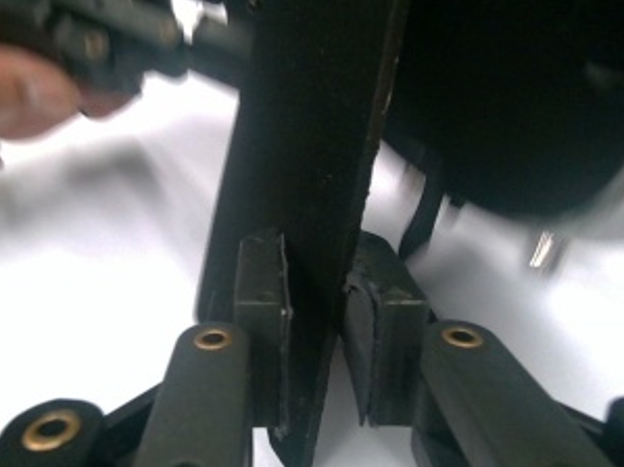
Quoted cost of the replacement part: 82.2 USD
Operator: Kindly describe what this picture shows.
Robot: The picture shows a black gripper with its two jaws around a flat black object above a bright white surface, with a blurred dark rounded shape at the upper right and part of a person's finger at the left.
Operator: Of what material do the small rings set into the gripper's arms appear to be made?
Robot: Brass-coloured metal
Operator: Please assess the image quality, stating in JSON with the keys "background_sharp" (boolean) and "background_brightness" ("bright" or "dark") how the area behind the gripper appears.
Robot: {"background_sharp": false, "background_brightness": "bright"}
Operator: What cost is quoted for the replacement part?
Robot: 82.2 USD
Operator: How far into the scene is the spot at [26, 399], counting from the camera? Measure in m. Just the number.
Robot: 0.16
